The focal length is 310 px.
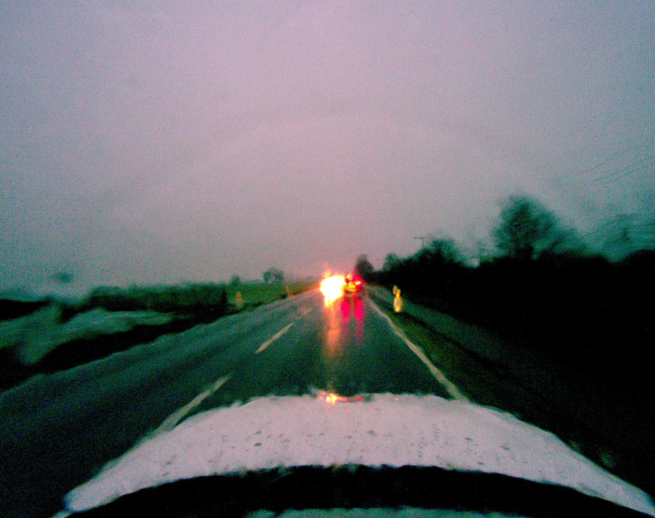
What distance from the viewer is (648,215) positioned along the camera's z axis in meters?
5.62

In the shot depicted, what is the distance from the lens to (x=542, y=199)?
16.7m

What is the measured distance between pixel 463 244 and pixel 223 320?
519 inches

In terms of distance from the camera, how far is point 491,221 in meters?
19.4

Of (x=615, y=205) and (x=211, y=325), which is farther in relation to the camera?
(x=211, y=325)

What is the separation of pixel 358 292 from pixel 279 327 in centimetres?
1526

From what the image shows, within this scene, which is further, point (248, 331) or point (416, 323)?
point (416, 323)

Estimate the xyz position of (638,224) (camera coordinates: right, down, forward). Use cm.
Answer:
(590, -64, 562)

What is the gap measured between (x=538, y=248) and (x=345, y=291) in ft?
43.7

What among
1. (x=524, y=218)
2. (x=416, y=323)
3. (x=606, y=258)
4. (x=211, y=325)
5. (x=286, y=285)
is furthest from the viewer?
(x=286, y=285)

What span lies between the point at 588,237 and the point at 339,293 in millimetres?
17598

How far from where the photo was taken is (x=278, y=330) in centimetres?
888

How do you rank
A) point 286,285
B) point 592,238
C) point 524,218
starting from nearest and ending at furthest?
point 592,238 < point 524,218 < point 286,285

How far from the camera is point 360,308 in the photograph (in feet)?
79.2

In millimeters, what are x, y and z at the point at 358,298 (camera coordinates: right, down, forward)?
(2450, 3081, 24124)

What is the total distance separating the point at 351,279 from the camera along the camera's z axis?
24456 millimetres

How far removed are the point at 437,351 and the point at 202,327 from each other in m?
8.57

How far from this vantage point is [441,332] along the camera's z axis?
351 inches

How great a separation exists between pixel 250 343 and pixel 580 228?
8.98 metres

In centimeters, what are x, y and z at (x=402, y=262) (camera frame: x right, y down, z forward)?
(833, 51, 3402)

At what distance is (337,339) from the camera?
7.59 meters

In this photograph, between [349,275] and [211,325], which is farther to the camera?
[349,275]

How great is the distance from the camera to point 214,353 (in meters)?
6.76
